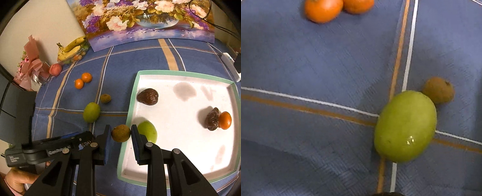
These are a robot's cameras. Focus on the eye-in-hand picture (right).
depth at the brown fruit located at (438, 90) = 14.5 cm.
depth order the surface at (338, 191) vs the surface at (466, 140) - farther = The surface at (466, 140).
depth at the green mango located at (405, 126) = 11.4 cm.
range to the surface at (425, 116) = 11.8 cm.
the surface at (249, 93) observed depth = 14.4 cm.
